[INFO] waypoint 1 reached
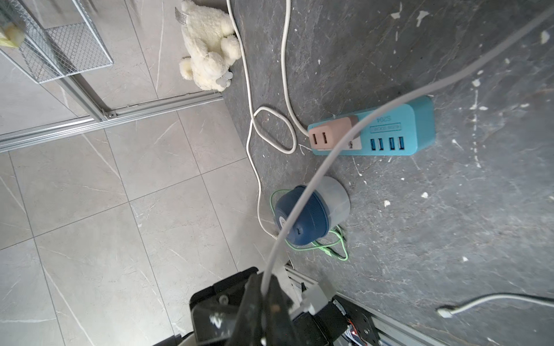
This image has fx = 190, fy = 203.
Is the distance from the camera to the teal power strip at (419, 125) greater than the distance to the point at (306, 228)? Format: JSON {"result": false}
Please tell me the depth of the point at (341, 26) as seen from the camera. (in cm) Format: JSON {"result_cm": 24.5}
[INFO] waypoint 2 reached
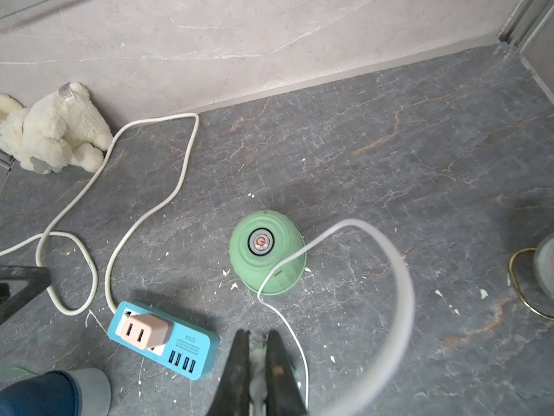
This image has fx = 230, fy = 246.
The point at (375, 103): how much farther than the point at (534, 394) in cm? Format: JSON {"result_cm": 17.9}
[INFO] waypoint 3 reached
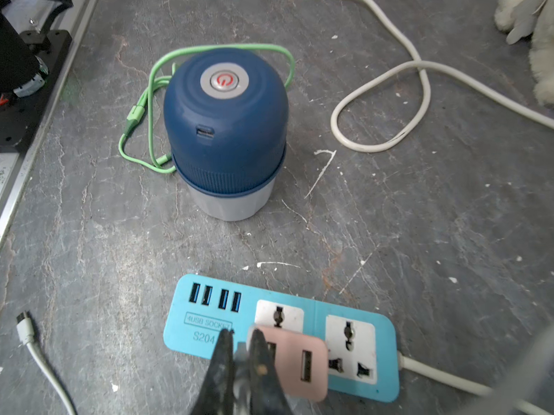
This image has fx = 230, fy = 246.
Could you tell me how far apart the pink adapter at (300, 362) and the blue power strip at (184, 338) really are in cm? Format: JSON {"result_cm": 8.0}
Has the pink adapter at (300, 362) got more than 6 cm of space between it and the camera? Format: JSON {"result": true}
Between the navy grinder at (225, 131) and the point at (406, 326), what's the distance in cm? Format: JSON {"result_cm": 20.3}
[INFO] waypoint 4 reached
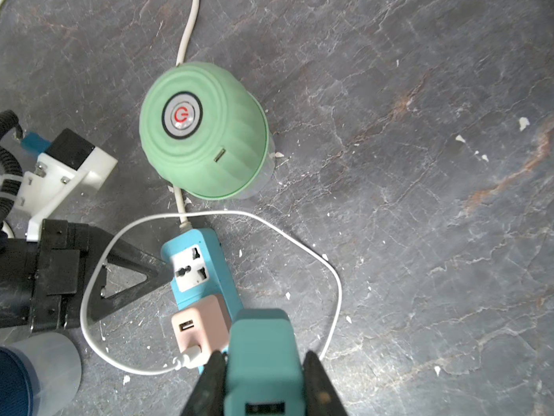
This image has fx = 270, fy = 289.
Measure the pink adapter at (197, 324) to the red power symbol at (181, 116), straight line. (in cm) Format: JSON {"result_cm": 14.3}
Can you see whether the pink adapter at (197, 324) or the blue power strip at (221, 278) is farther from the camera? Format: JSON {"result": "blue power strip"}
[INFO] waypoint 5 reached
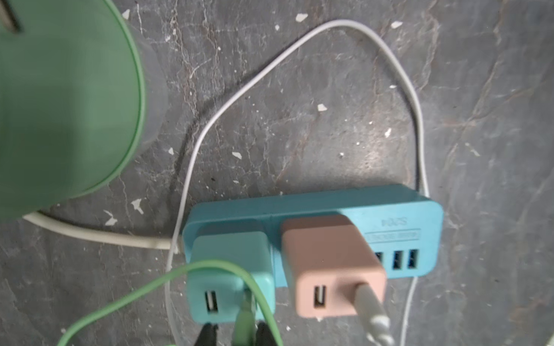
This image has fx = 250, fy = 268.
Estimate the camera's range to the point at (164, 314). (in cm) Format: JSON {"result_cm": 19.0}
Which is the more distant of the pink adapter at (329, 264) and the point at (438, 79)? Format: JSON {"result": "point at (438, 79)"}
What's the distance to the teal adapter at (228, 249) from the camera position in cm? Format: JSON {"result_cm": 12.2}
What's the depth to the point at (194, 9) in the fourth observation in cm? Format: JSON {"result_cm": 29.5}
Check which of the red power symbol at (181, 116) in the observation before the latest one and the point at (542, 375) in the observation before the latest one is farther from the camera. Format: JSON {"result": "point at (542, 375) in the observation before the latest one"}
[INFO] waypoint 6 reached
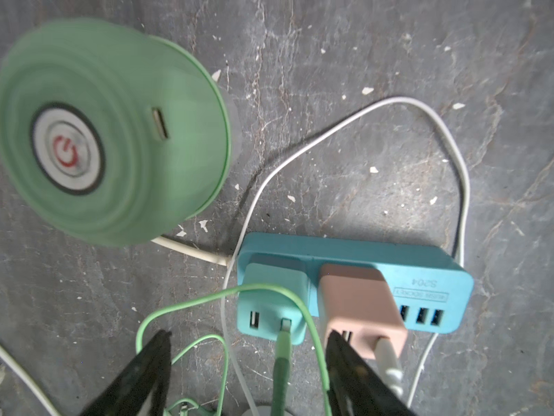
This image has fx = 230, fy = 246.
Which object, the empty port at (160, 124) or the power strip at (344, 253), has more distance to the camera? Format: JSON {"result": "power strip"}
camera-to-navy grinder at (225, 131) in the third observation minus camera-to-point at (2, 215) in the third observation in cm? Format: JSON {"result_cm": -6.5}
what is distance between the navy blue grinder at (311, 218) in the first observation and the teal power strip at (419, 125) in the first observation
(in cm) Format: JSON {"result_cm": 17.1}
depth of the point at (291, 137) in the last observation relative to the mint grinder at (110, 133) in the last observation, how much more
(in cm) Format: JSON {"result_cm": 10.6}
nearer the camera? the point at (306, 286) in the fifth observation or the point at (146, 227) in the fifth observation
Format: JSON {"result": "point at (306, 286) in the fifth observation"}
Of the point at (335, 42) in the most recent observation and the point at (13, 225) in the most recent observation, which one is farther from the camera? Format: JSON {"result": "point at (13, 225) in the most recent observation"}
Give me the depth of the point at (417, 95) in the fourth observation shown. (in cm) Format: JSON {"result_cm": 24.6}
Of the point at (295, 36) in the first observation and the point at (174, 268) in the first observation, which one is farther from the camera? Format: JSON {"result": "point at (174, 268) in the first observation"}
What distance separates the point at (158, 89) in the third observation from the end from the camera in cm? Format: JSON {"result_cm": 17.2}
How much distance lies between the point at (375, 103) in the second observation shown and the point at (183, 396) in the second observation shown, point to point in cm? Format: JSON {"result_cm": 53.0}
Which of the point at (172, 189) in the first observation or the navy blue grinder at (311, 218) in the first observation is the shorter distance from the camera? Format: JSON {"result": "navy blue grinder at (311, 218) in the first observation"}
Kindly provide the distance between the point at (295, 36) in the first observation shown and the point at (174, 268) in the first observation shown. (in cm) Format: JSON {"result_cm": 72.0}
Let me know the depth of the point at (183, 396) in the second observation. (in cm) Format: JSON {"result_cm": 30.1}
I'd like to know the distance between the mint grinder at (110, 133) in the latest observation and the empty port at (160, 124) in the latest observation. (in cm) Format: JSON {"result_cm": 1.6}
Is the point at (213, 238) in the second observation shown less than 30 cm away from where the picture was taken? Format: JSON {"result": false}
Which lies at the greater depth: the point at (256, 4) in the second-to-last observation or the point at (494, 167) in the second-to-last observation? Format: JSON {"result": "point at (494, 167) in the second-to-last observation"}
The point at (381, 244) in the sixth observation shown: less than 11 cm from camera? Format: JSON {"result": false}
